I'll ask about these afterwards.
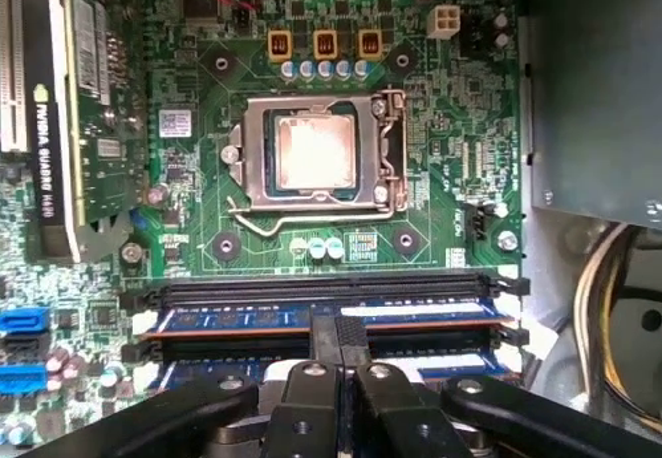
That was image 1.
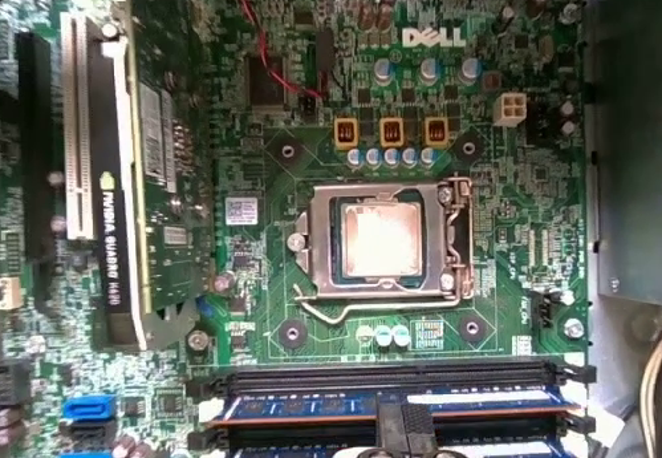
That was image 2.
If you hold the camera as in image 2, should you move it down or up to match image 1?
down
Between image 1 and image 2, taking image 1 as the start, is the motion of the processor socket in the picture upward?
no
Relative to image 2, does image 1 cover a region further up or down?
down
